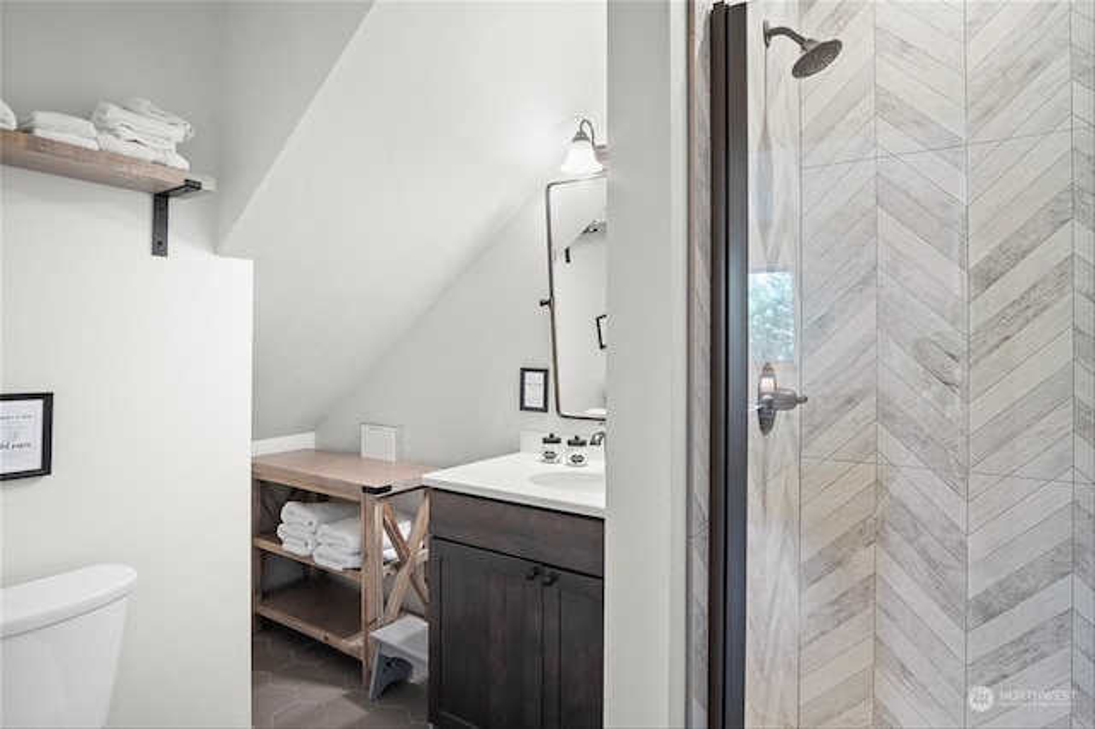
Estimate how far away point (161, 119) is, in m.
1.642
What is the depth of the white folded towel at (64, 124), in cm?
145.6
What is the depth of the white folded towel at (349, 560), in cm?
253.5
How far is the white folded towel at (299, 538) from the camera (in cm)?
268.9
